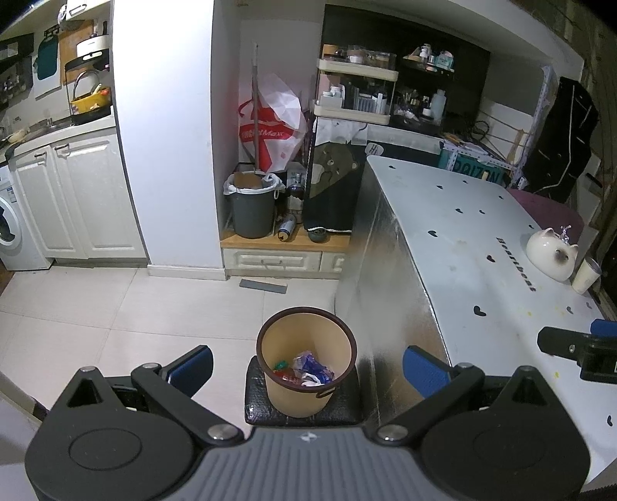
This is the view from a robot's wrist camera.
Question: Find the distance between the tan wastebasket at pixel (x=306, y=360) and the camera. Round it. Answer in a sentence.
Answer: In this image, the depth of the tan wastebasket at pixel (x=306, y=360) is roughly 0.81 m.

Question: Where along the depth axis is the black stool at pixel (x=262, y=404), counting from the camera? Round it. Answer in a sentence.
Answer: The black stool at pixel (x=262, y=404) is at a depth of 0.84 m.

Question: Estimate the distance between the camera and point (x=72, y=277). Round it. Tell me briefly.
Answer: Looking through the camera, point (x=72, y=277) is about 1.40 m away.

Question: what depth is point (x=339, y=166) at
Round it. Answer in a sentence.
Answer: The distance from the camera to point (x=339, y=166) comes out to 1.22 m.

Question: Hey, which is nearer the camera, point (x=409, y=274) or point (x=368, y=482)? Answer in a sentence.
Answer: From the camera's viewpoint, the closer of point (x=409, y=274) and point (x=368, y=482) is point (x=368, y=482).

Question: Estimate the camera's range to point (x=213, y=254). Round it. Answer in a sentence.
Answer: The distance from the camera to point (x=213, y=254) comes out to 1.42 m.

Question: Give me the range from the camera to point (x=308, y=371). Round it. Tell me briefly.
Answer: Measured from the camera, point (x=308, y=371) is 0.82 m away.

